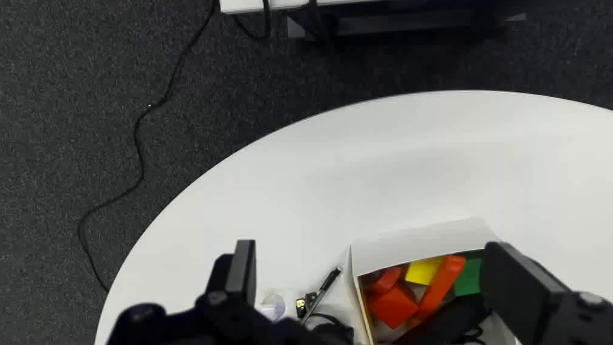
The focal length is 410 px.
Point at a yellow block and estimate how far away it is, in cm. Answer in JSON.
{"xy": [421, 269], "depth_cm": 54.3}
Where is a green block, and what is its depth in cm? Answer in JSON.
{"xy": [467, 281], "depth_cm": 53.9}
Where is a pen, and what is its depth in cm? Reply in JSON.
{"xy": [335, 272], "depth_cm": 61.1}
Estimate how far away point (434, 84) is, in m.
1.206
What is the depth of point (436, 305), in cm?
55.5
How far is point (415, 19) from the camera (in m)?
1.145
